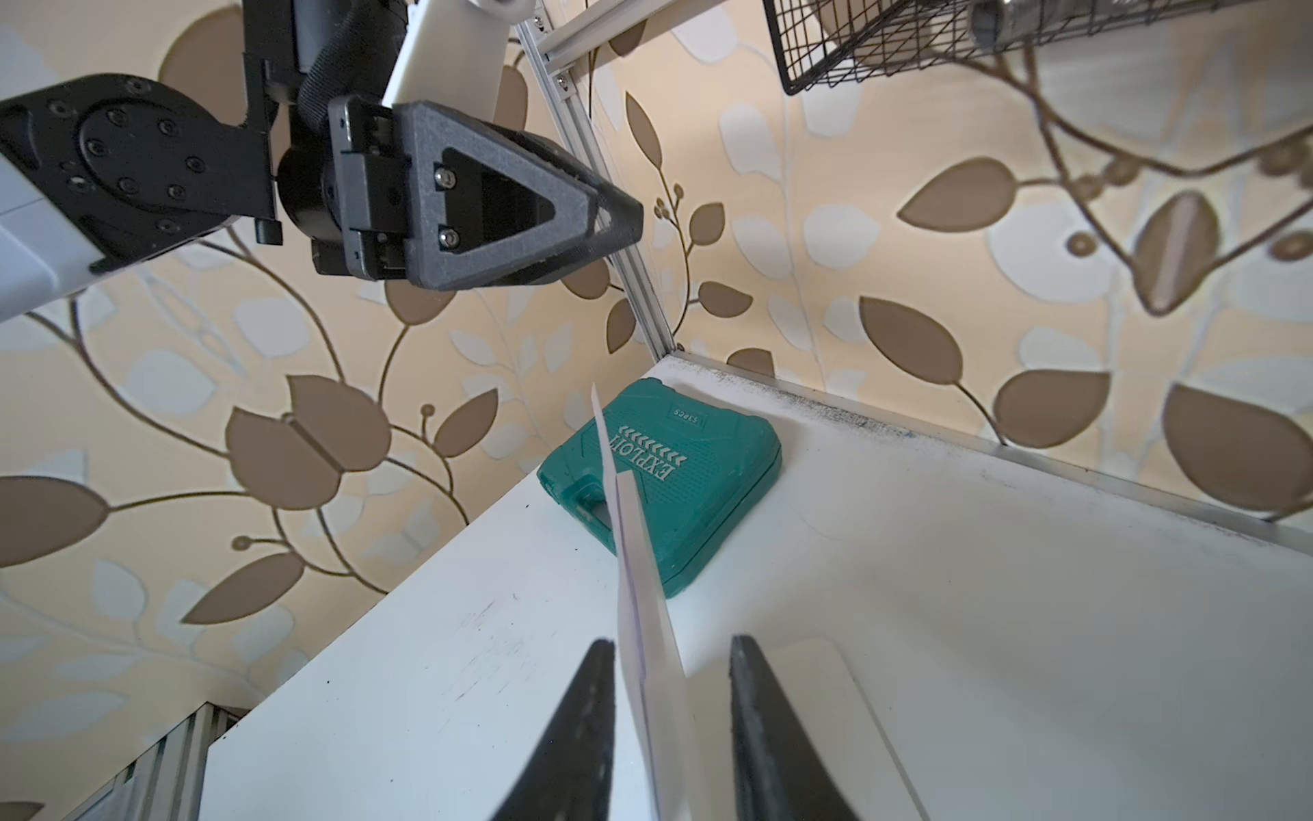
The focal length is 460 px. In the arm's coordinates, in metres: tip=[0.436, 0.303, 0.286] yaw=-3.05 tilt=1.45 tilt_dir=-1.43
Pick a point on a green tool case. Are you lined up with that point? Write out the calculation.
Green tool case: at (699, 454)
Where the gripper would land, going straight down: below the picture
Offset right in the picture ≈ -0.044 m
Offset up in the picture ≈ 0.319 m
Picture right, in the arm's axes = (cos(yaw), sin(yaw)) = (cos(-3.05), sin(-3.05)) = (-0.996, -0.091)
Picture up, in the arm's axes = (-sin(yaw), cos(yaw)) = (0.091, -0.996)
Move = offset right × picture right + offset up × picture up = -0.044 × (-0.996, -0.091) + 0.319 × (0.091, -0.996) = (0.073, -0.314) m
New position = tip + move = (0.436, 0.303) + (0.073, -0.314) = (0.509, -0.011) m
Length of the move = √(0.073² + (-0.314)²) = 0.322 m
Lined up (within 0.02 m)? 0.322 ≥ 0.02, so no
